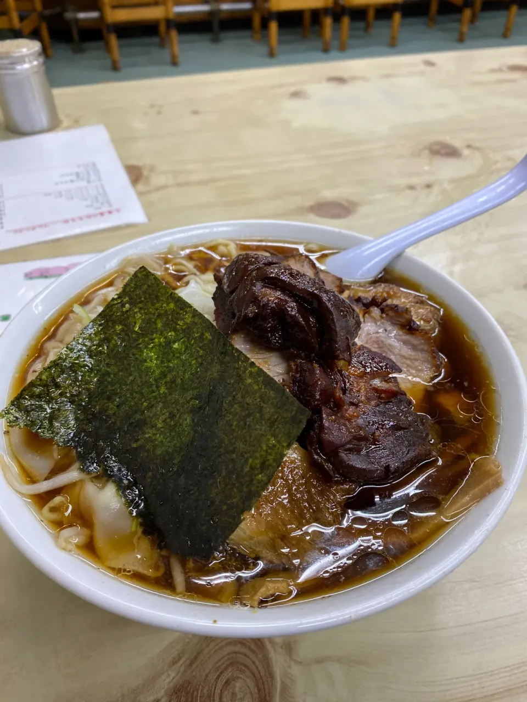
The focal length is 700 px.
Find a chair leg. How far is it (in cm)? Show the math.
Pixel: (173, 41)
Edges: (171, 19), (175, 65)
Apparent size = sqrt((175 - 171)^2 + (65 - 19)^2) = 46 px
True size: about 13.0 cm
Depth = focal length * true size / apparent size = 700 * 13.0 / 46 = 197.8 cm
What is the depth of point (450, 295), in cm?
65.2
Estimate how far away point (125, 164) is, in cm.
94.4
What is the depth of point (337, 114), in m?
1.044
